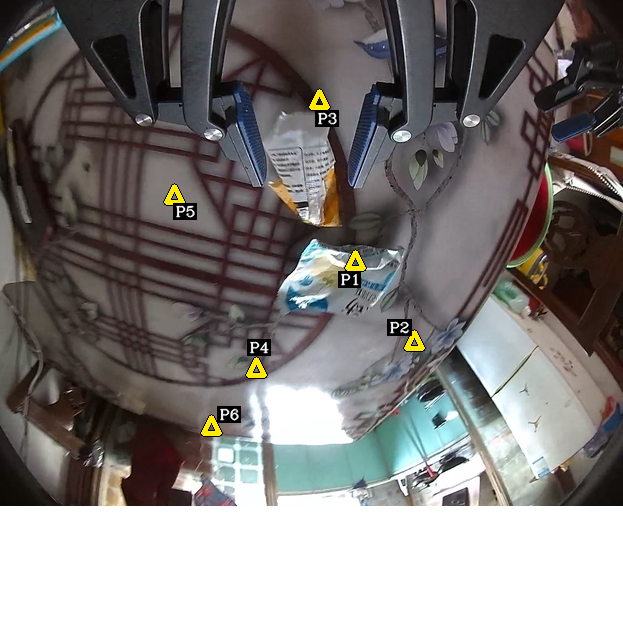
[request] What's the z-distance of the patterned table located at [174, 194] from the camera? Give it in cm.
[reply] 16.7cm.
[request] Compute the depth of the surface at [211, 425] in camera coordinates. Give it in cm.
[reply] 33.8cm.
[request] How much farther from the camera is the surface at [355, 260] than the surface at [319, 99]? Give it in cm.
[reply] 4.1cm.
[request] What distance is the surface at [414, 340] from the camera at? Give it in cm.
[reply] 28.0cm.
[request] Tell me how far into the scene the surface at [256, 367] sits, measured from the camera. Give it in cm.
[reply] 26.3cm.
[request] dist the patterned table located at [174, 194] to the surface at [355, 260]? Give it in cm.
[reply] 15.6cm.
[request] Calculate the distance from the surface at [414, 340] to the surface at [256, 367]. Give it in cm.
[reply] 20.6cm.
